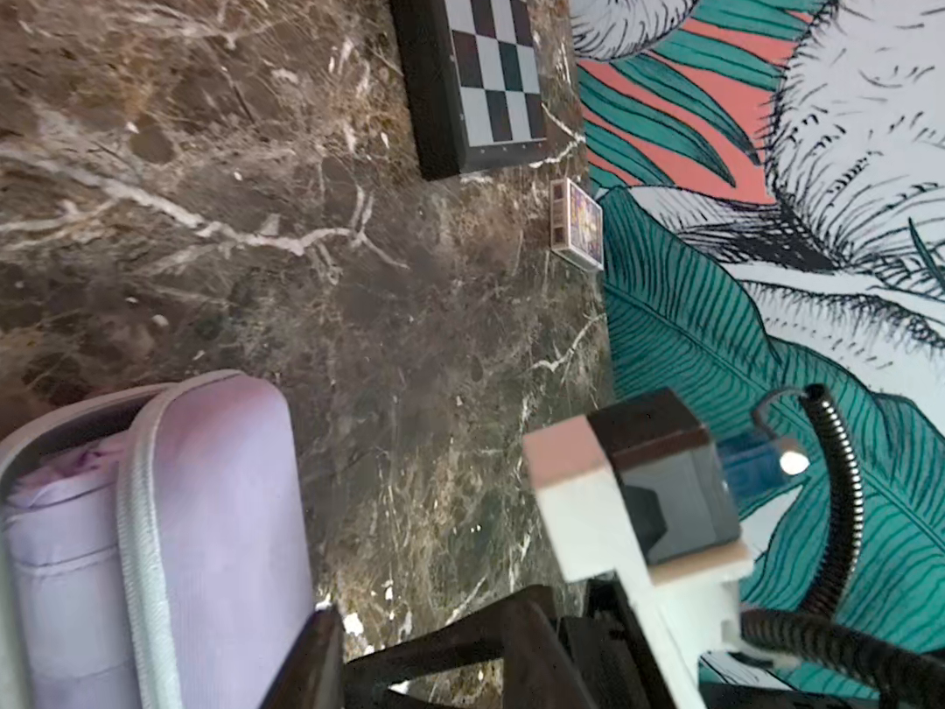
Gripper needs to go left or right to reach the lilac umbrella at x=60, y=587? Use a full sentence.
To reach the lilac umbrella at x=60, y=587, the hand has to go left.
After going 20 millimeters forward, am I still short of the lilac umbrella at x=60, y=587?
Yes.
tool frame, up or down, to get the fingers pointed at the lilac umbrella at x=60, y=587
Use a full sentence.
For pointing at the lilac umbrella at x=60, y=587, the required vertical shift in gripper coordinates is down.
